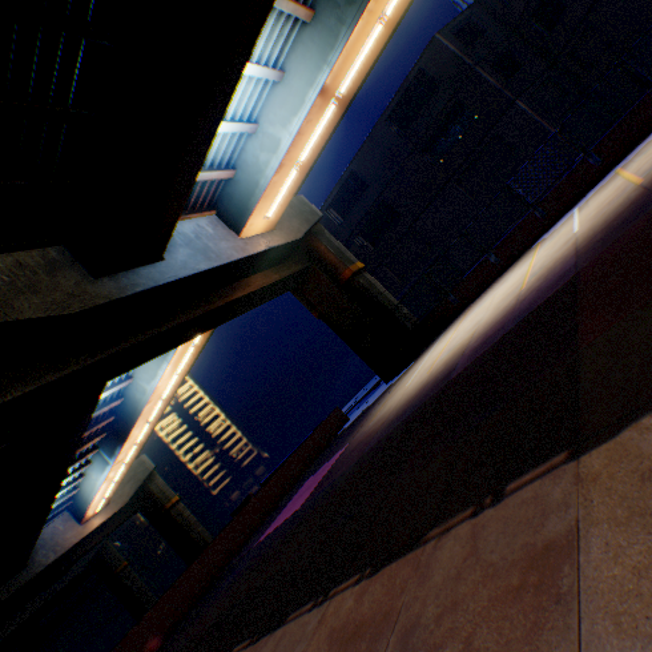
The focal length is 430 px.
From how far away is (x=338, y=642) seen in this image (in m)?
3.55

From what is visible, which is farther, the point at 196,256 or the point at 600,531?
the point at 196,256

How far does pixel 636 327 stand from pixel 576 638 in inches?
97.9

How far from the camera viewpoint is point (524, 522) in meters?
2.61

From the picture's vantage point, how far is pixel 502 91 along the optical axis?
22416 mm

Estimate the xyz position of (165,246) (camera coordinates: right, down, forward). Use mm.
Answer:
(-4466, -2286, 12186)

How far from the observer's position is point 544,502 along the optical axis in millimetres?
2590

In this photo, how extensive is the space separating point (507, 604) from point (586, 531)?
1.80ft

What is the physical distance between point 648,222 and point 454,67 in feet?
74.7

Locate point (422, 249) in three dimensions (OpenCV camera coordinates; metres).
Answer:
(6.64, -5.31, 28.32)

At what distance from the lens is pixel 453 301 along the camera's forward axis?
1724 cm

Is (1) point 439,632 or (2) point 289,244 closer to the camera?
(1) point 439,632

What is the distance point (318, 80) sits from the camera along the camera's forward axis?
1168 cm

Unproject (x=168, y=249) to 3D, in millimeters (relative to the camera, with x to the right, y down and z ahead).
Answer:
(-4640, -2337, 12878)

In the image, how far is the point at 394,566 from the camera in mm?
3746

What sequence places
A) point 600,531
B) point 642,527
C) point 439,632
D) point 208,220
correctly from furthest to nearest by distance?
1. point 208,220
2. point 439,632
3. point 600,531
4. point 642,527

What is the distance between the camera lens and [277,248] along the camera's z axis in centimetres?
1623

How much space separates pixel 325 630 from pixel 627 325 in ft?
12.3

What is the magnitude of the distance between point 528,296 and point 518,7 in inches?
911

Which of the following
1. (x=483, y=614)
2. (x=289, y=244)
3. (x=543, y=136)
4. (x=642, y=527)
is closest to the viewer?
(x=642, y=527)

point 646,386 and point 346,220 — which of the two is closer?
point 646,386

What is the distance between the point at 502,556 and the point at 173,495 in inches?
1461

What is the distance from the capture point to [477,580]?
2.59 meters
